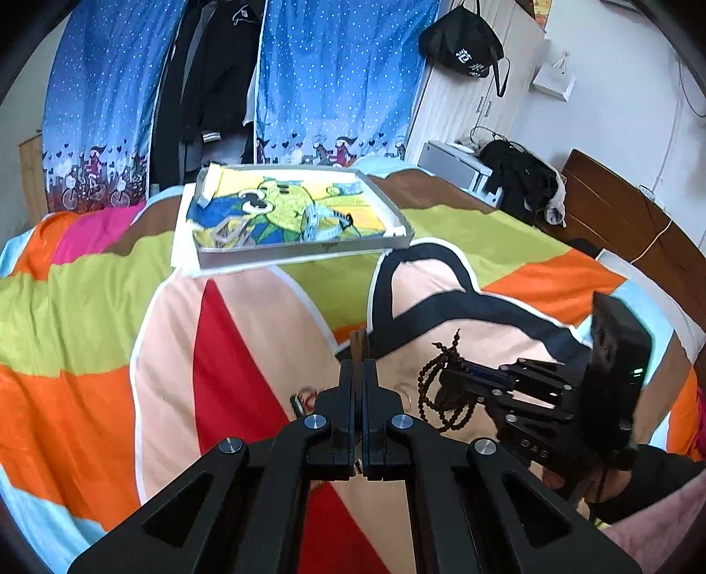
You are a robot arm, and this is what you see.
Comparing the spot at pixel (x=274, y=493) with the spot at pixel (x=559, y=228), the nearer to the camera is the spot at pixel (x=274, y=493).
The distance of the spot at pixel (x=559, y=228) from the spot at pixel (x=447, y=128) is about 73 centimetres.
The distance between the camera and the spot at pixel (x=447, y=128) comes out to 109 centimetres.
From where the picture was taken, the spot at pixel (x=454, y=202) is about 63 centimetres away.
From the lens, the spot at pixel (x=290, y=336) is about 34 centimetres away.
Measured from the camera, the spot at pixel (x=245, y=433) is 24 centimetres away.
In this image, the depth of the spot at pixel (x=382, y=274) is roughly 42 centimetres.
